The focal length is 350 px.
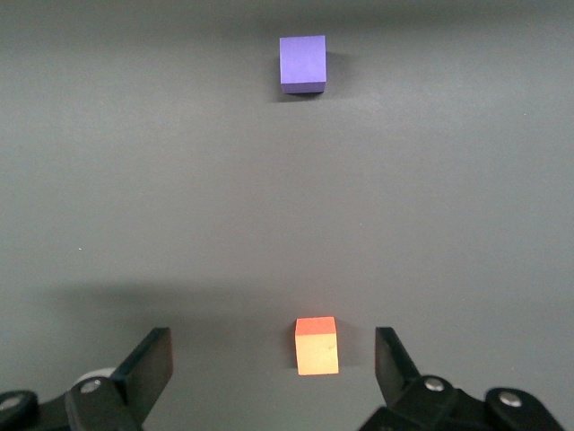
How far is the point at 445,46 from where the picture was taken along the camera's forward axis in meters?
0.501

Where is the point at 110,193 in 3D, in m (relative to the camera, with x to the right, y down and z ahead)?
(-0.290, -0.038, 0.560)

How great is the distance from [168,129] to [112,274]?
0.845 ft

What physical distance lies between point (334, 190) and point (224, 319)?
0.908 feet

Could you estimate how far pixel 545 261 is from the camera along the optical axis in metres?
0.529

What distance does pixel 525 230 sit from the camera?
0.526 meters

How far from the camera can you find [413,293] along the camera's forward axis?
54.9 centimetres

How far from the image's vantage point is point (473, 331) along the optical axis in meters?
0.550

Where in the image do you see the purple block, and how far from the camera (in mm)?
[302,62], 464 mm

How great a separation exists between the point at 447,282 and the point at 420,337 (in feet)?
0.327

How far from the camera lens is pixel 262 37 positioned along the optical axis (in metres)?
0.516

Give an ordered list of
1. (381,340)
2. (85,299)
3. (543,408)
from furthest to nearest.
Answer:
(85,299) > (381,340) > (543,408)

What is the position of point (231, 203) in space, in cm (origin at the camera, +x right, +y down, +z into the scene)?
(-9.1, -2.1, 54.9)

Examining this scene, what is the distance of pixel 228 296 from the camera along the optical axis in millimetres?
568

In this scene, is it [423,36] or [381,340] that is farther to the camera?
[423,36]

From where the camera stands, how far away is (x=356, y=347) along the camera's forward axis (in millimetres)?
565

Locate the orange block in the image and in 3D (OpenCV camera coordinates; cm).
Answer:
(317,346), at (4.1, 19.0, 50.9)

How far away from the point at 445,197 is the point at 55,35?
65.3 centimetres

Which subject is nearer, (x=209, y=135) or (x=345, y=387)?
(x=209, y=135)
